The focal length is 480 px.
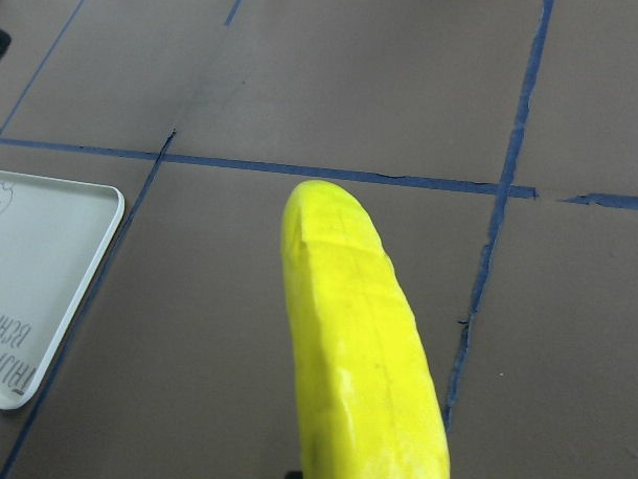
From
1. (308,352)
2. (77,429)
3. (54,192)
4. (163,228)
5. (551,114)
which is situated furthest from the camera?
(54,192)

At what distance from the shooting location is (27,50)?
889 millimetres

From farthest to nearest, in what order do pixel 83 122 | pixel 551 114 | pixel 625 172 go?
pixel 83 122
pixel 551 114
pixel 625 172

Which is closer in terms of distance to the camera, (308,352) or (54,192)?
(308,352)

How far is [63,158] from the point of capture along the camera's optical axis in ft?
2.241

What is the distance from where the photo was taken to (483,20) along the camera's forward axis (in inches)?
18.23

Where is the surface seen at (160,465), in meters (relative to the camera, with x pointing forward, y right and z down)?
(0.413, -0.135, 0.193)

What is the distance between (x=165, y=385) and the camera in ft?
1.461

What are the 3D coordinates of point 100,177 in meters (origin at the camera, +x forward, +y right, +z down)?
(0.625, -0.282, -0.080)

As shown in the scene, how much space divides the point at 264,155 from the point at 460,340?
0.281m

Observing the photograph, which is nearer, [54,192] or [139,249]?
[139,249]

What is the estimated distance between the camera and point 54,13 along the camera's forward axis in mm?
906

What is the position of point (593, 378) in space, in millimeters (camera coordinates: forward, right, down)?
(307, 174, 88)

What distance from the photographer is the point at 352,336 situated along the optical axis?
133 mm

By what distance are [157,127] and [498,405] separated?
50.8 cm

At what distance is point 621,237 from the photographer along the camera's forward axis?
13.11 inches

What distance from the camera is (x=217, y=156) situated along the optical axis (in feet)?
1.791

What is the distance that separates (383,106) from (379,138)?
38mm

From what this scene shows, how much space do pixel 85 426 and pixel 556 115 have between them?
509 mm

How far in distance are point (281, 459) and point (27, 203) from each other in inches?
20.78

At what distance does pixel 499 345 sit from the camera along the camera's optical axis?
0.338 meters

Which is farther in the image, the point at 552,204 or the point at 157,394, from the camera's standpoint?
the point at 157,394

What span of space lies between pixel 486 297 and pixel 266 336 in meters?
0.186
